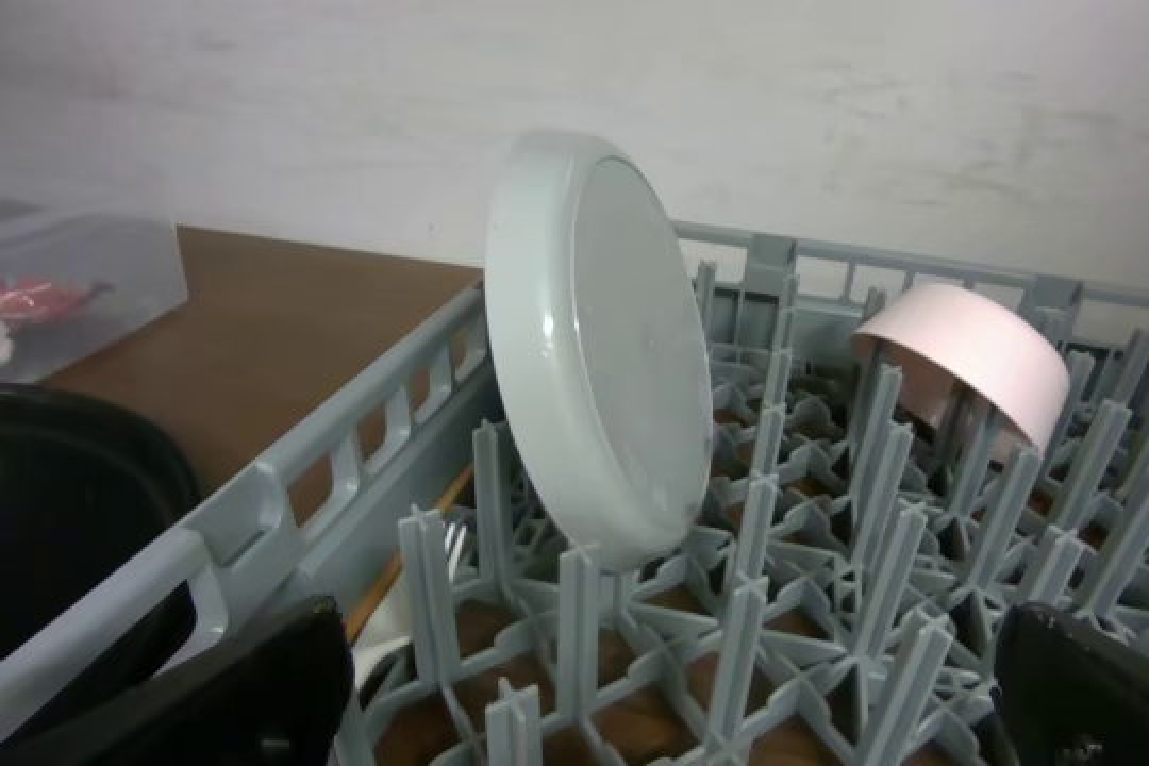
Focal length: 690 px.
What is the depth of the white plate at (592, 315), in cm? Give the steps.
True size ~ 15.6 cm
Edge pixels: (555, 134), (641, 564)
Apparent size = sqrt((641 - 555)**2 + (564 - 134)**2) = 439 px
Distance = focal length * true size / apparent size = 690 * 15.6 / 439 = 24.5 cm
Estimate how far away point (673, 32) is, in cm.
53.6
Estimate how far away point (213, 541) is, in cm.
20.4
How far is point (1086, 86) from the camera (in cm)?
50.6
